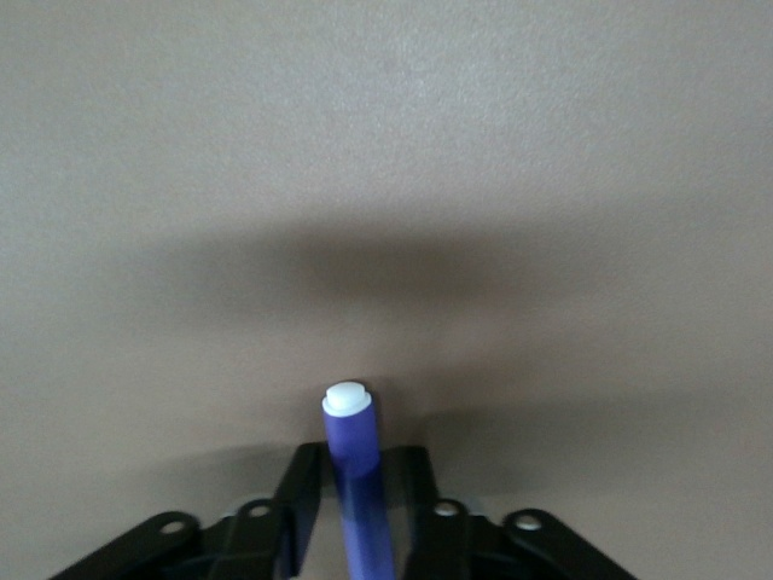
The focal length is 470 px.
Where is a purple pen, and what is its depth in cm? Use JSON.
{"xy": [347, 405], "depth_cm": 13.4}
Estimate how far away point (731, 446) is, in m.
0.146
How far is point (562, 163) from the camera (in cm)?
12.1
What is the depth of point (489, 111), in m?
0.118
